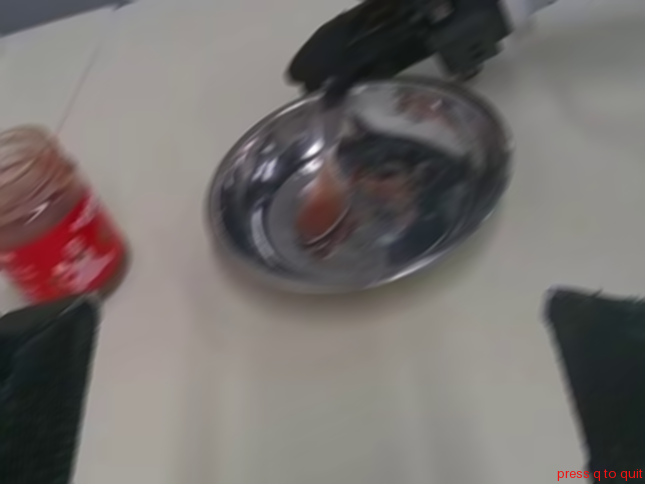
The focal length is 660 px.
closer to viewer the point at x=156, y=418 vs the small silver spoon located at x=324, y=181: point at x=156, y=418
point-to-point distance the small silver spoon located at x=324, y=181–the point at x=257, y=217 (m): 0.040
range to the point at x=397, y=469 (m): 0.228
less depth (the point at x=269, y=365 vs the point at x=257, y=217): point at x=269, y=365
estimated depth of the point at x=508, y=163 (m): 0.289
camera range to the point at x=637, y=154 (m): 0.307
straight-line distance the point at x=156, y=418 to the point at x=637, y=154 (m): 0.241
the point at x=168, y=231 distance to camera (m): 0.350
